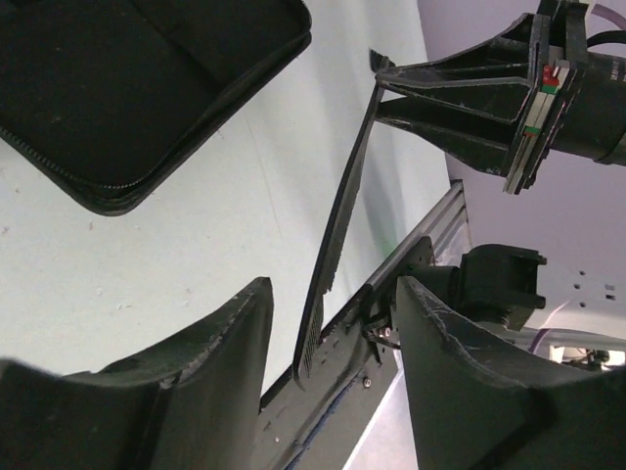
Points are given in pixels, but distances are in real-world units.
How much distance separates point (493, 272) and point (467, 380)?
383 mm

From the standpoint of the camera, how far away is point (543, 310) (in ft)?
1.282

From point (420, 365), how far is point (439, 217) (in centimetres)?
56.4

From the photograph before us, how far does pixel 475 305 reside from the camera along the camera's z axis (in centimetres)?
40.8

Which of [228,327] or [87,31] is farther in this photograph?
[87,31]

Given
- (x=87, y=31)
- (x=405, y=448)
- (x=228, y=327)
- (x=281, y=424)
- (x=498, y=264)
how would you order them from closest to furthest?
1. (x=228, y=327)
2. (x=87, y=31)
3. (x=281, y=424)
4. (x=498, y=264)
5. (x=405, y=448)

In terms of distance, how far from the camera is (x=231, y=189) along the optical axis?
0.296 metres

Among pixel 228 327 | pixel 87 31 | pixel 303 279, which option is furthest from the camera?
pixel 303 279

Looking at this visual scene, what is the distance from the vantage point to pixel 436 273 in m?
0.467

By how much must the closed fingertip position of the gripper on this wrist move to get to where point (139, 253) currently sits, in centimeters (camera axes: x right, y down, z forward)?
(-10.3, -0.9, 8.9)

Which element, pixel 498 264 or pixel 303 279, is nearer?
pixel 303 279

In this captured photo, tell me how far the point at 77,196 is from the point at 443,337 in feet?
0.608

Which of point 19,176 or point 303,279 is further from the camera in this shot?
point 303,279

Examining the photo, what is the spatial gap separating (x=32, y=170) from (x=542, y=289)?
415mm

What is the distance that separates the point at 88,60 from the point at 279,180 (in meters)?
0.158

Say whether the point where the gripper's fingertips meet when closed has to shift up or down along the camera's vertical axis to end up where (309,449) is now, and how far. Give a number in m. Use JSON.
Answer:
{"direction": "down", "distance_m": 0.157}

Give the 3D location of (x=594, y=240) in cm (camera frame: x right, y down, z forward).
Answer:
(45.3, 0.9, 64.7)

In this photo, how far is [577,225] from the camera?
653 millimetres

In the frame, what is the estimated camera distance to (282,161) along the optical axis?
34.3 cm

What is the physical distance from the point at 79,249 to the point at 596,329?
0.427 m

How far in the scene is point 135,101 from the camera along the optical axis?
0.229 meters

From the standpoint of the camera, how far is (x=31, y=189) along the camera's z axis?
0.646 feet

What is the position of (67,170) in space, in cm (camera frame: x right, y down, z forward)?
(-11.3, -3.0, 20.1)

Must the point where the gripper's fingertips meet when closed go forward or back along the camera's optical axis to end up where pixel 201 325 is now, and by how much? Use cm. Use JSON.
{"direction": "back", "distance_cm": 4.7}

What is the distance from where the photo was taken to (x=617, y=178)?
597 millimetres

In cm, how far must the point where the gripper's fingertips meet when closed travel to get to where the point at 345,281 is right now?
26.6

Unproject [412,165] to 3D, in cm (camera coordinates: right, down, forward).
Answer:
(13.5, -9.3, 56.3)
